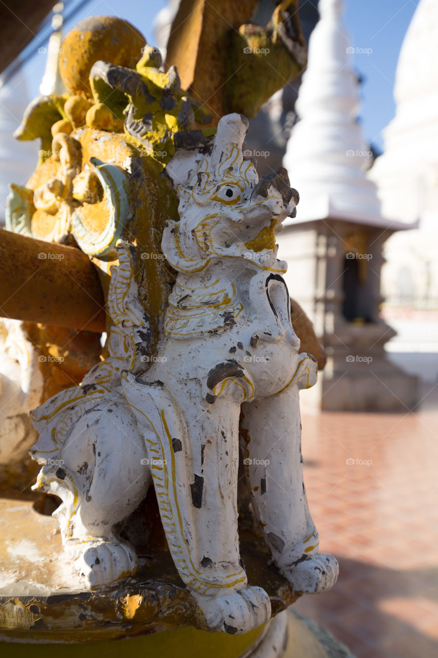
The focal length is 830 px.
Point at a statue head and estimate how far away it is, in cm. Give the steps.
Position in the image: (229, 206)
Opposite edges: (197, 270), (247, 120)
Span in the image = sqrt((247 - 197)^2 + (270 - 120)^2) = 158 px
Physical span: about 13.6 cm
Distance from the camera = focal length * physical span / span in the image = 830 * 13.6 / 158 = 71.4 cm
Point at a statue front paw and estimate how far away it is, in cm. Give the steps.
Position in the image: (236, 610)
Opposite edges: (203, 612), (270, 607)
Span in the image = sqrt((270 - 203)^2 + (612 - 607)^2) = 67 px
Physical span: about 5.3 cm
Distance from the camera = focal length * physical span / span in the image = 830 * 5.3 / 67 = 65.7 cm
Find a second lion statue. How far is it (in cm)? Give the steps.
Position in the image: (194, 402)
Opposite edges: (210, 627), (233, 114)
Span in the image = sqrt((233 - 210)^2 + (627 - 114)^2) = 514 px
Physical span: about 43.5 cm
Distance from the camera = focal length * physical span / span in the image = 830 * 43.5 / 514 = 70.2 cm
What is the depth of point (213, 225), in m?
0.704
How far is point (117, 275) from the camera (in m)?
0.752
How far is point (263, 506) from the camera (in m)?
0.724
